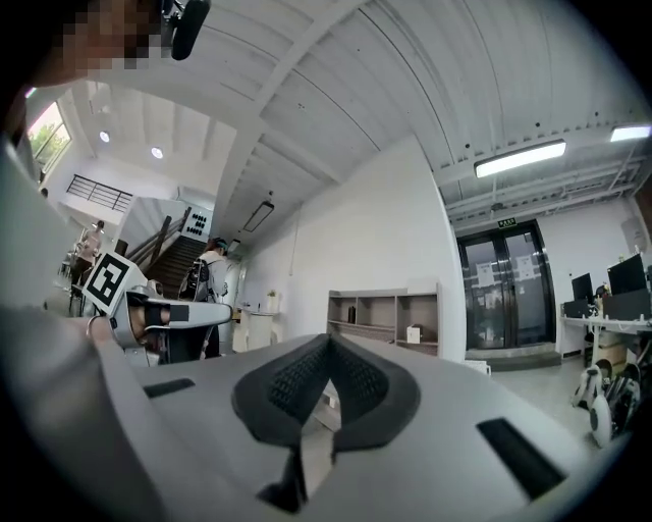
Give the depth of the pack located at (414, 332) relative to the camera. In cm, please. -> 72.0 centimetres
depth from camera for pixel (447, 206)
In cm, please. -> 211.5 centimetres
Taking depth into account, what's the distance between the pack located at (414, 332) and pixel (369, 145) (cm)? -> 187.4 centimetres
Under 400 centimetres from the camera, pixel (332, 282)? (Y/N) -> Y
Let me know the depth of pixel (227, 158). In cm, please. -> 142.2 centimetres
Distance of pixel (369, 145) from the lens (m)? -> 1.501 metres
